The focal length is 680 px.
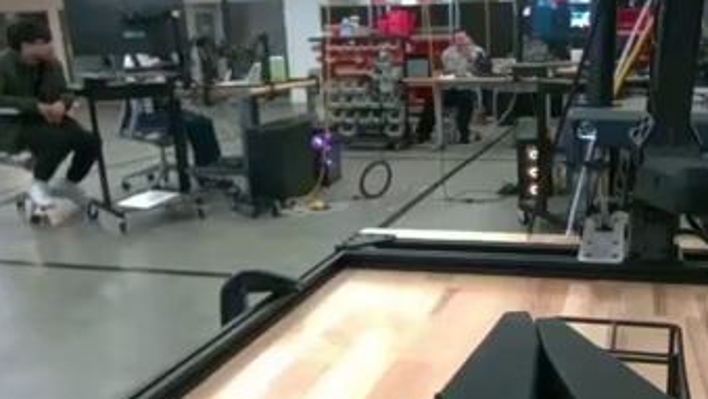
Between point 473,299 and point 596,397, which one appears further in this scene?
point 473,299

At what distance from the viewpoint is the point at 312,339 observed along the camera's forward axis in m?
0.595

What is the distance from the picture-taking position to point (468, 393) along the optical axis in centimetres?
7.5

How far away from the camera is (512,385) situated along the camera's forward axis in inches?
3.00

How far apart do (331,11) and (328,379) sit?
15.090ft

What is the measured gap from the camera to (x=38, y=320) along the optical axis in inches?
102.63

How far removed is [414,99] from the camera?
16.005 ft

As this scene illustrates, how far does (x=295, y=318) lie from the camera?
639 millimetres

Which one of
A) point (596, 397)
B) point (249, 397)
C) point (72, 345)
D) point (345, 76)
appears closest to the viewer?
point (596, 397)

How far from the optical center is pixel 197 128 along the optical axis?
12.941 feet

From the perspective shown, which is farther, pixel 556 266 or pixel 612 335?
pixel 556 266

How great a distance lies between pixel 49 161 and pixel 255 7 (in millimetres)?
1825

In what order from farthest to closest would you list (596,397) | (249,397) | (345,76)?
(345,76), (249,397), (596,397)

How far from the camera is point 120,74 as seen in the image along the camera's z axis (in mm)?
3682

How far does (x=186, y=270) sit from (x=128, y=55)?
131.5cm

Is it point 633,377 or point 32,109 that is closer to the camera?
point 633,377

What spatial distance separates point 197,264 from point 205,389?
8.500ft

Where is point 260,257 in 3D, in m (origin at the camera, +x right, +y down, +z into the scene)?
(-0.392, 0.257, 3.042)

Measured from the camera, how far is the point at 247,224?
3.555 meters

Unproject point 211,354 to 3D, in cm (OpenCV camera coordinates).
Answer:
(-10.8, 12.1, 55.0)

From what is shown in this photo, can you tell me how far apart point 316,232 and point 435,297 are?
2654mm

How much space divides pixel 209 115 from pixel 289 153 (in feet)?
2.047

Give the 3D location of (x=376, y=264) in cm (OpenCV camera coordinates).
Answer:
(2.8, 7.3, 76.1)
